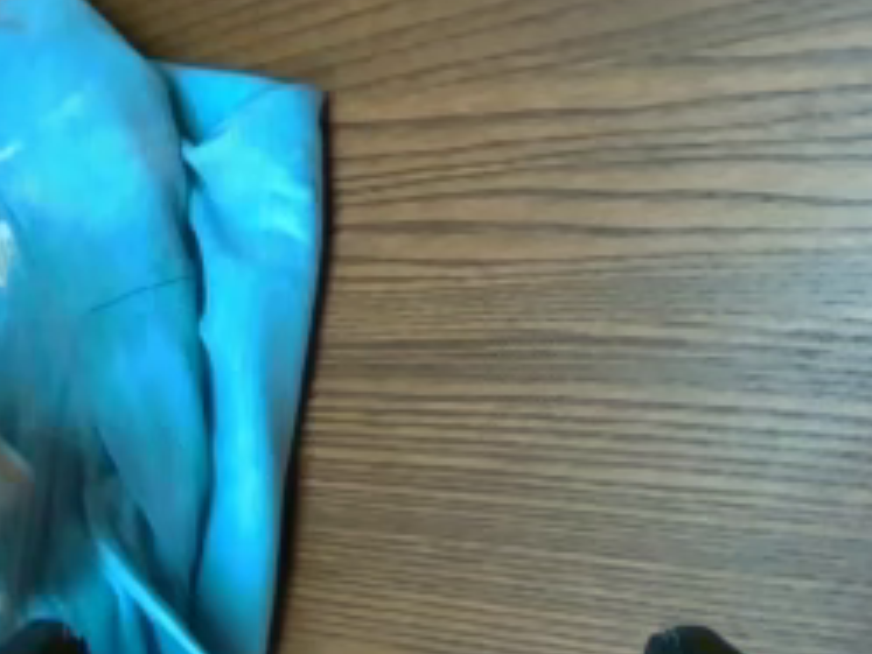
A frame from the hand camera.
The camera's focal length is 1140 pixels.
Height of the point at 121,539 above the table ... 1.0 inches.
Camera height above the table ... 11.5 inches.
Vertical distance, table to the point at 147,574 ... 0.9 inches.
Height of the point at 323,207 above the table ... 0.0 inches.
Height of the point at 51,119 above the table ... 1.5 inches.
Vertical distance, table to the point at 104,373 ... 1.0 inches.
